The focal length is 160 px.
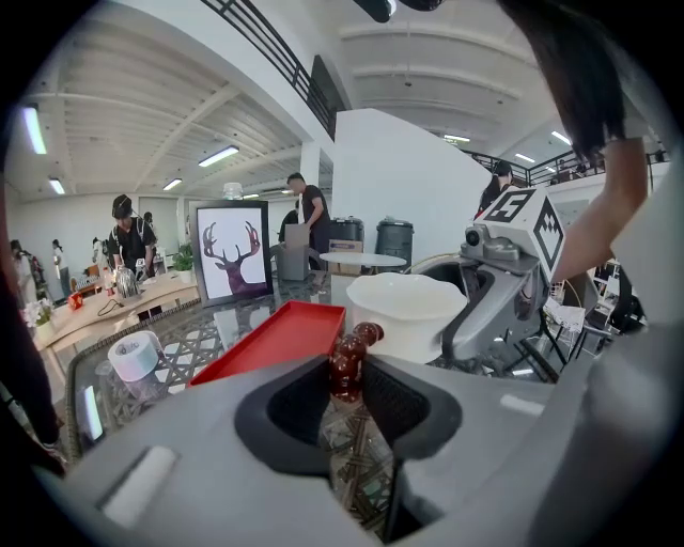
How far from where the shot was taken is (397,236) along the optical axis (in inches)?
92.02

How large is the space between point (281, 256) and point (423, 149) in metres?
3.45

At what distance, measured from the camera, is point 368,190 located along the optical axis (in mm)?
2838

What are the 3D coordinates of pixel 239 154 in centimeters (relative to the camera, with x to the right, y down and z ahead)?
(-222.2, -256.2, 261.5)

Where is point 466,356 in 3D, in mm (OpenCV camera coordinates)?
(78, 53, 82)

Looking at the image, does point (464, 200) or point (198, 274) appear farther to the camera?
point (464, 200)

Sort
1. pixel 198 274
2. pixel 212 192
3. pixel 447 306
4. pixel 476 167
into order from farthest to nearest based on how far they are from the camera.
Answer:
pixel 212 192
pixel 476 167
pixel 198 274
pixel 447 306

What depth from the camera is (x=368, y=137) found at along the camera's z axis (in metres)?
2.58

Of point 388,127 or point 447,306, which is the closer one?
point 447,306

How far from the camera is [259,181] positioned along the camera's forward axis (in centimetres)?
399.8

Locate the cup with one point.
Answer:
[406, 311]

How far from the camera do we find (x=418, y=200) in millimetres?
2658

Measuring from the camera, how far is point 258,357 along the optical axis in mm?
157

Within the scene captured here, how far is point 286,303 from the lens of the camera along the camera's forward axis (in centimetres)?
26.6

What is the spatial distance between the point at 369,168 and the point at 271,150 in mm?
2037

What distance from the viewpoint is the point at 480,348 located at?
0.276ft

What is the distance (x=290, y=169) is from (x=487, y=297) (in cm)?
451.2

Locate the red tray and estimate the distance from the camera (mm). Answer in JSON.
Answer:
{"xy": [273, 341], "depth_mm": 188}

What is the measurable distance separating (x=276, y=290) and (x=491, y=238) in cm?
41.6
